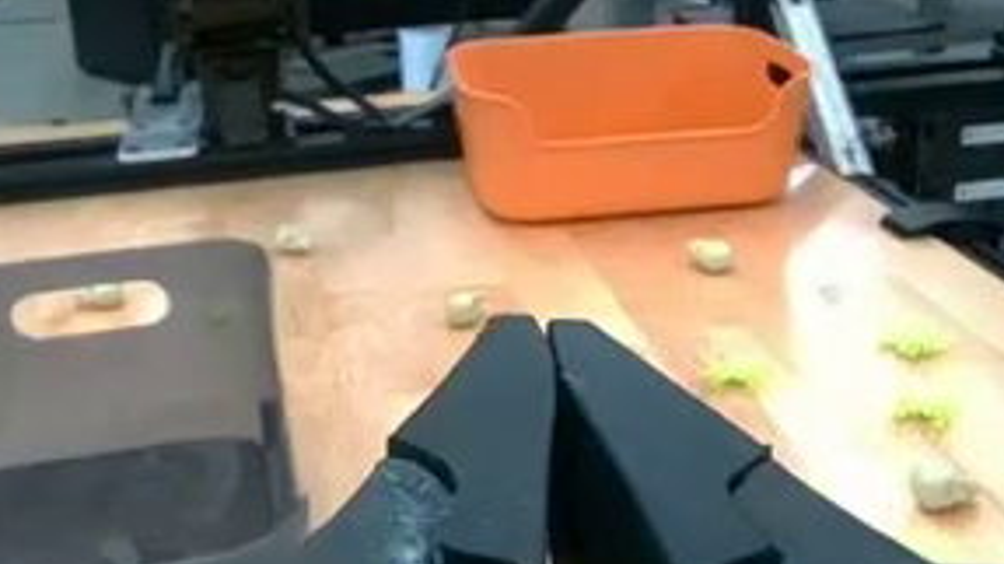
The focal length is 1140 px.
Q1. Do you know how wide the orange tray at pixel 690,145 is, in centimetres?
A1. 19.3 centimetres.

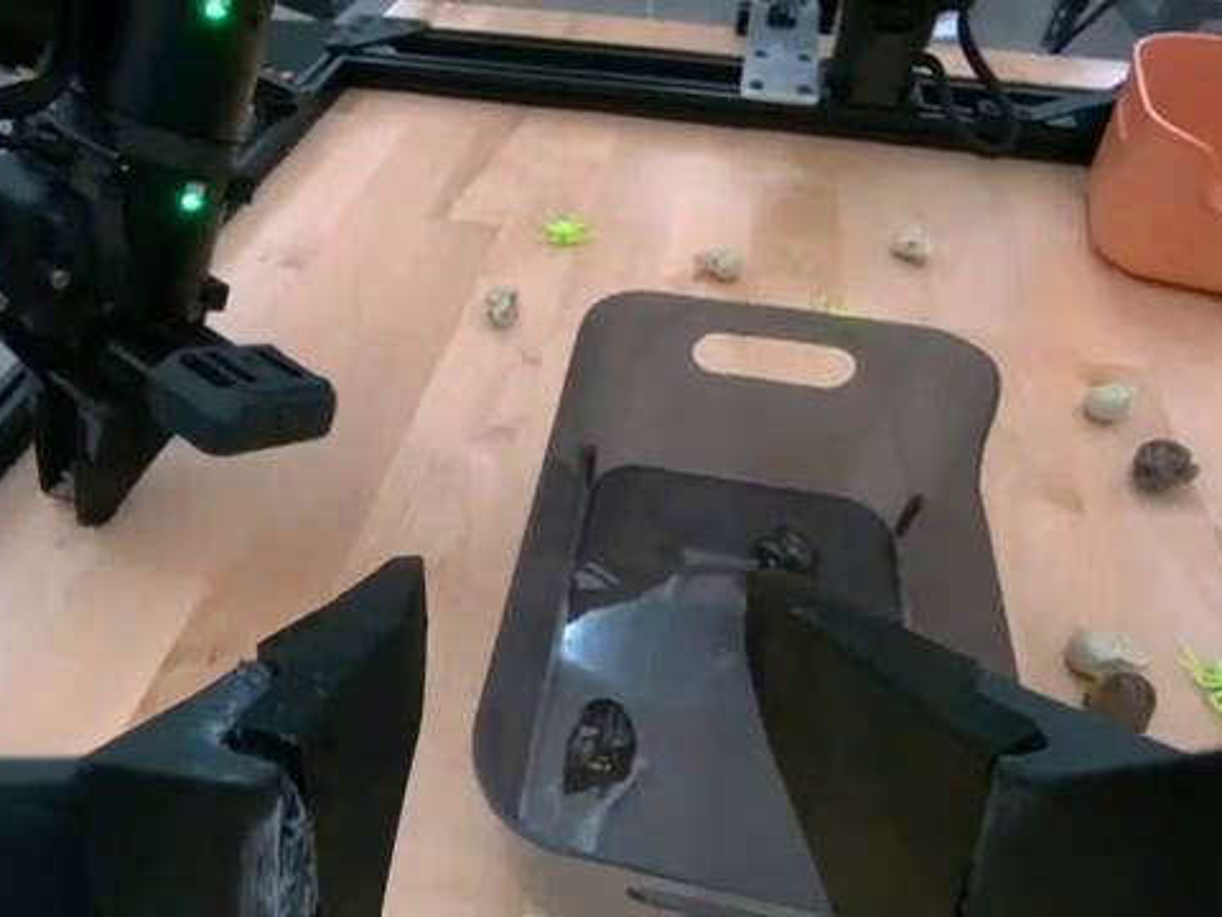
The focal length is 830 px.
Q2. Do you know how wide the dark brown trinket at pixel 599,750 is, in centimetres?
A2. 2.1 centimetres.

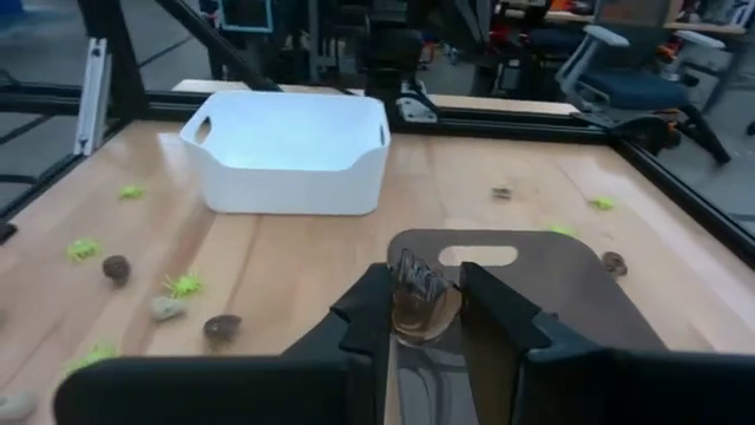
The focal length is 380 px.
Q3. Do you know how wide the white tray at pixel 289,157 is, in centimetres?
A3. 18.3 centimetres.

